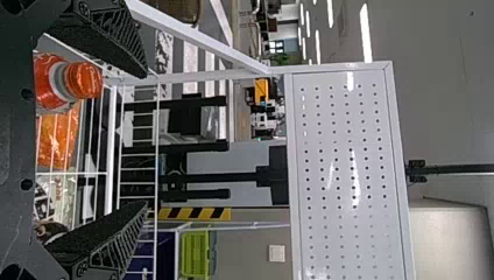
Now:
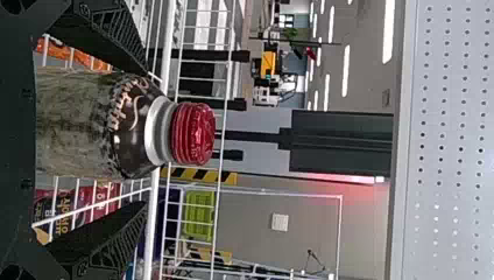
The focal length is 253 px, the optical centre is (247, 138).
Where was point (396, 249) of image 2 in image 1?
out of view
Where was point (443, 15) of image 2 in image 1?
[313, 93]
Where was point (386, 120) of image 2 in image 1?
hidden
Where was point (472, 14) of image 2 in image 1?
[335, 92]
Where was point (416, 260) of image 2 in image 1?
out of view
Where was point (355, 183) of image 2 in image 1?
hidden
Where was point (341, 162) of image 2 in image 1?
hidden
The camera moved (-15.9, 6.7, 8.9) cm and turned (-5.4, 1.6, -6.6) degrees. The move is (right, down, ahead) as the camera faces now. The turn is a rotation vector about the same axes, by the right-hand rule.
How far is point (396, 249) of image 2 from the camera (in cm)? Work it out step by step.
Match in image 1: out of view, so can't triangulate
Depth by eye ~ 33.8 cm
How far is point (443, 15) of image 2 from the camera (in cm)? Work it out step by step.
Match in image 1: (313, 93)
Lens distortion: small
Without the rotation = (313, 93) rotated by (5.4, -1.6, 6.6) degrees = (313, 76)
Disparity in x = 313 - 443 = -130 px
Pixels from centre = 313 - 247 = 66 px
Depth = (focal length * move right - pixels from centre * move ahead) / disparity = (253 * (-15.9) - 66 * 8.9) / (-130) = (-4022.7 - 587.4) / (-130) = -4610.1 / (-130) = 35.5 cm
